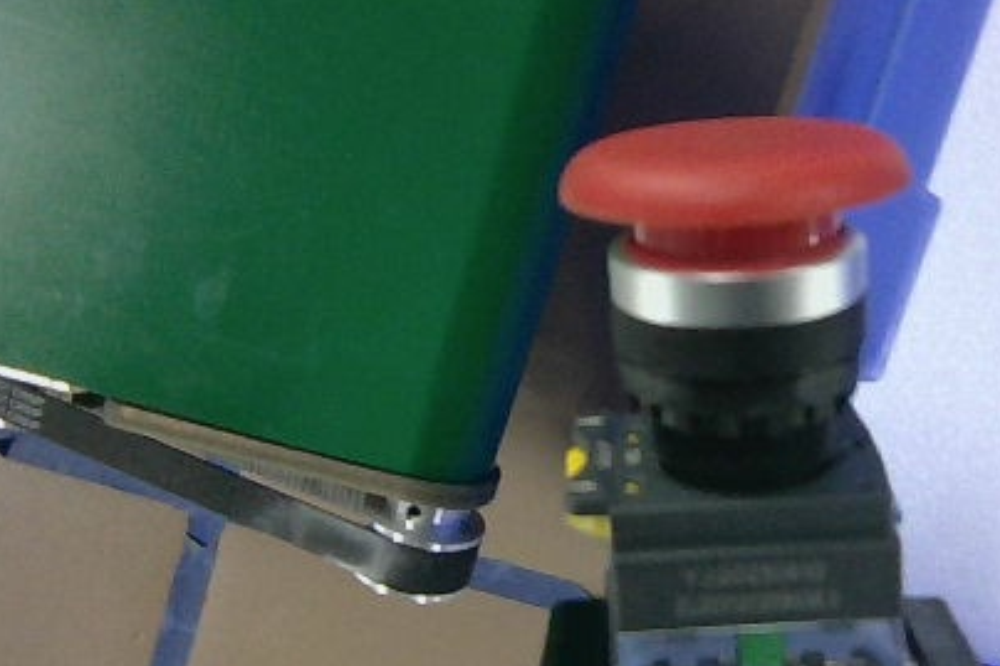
Judging from the image, the red button is about 1.5 inches long.
The estimated depth of the red button from the camera is 4.8 inches.
